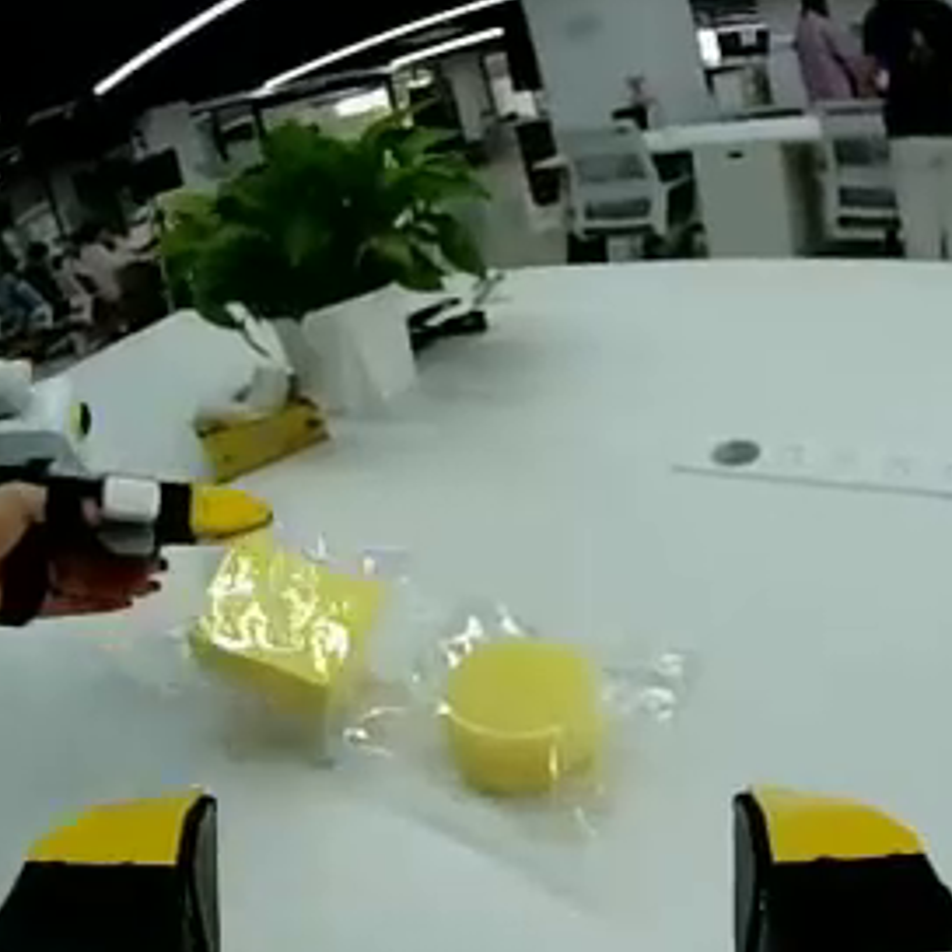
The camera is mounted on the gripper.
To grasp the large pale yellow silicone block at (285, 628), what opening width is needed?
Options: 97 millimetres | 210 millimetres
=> 97 millimetres
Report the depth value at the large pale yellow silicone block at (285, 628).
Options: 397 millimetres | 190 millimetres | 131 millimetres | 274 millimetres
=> 397 millimetres
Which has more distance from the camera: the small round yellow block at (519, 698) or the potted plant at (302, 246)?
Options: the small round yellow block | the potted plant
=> the potted plant
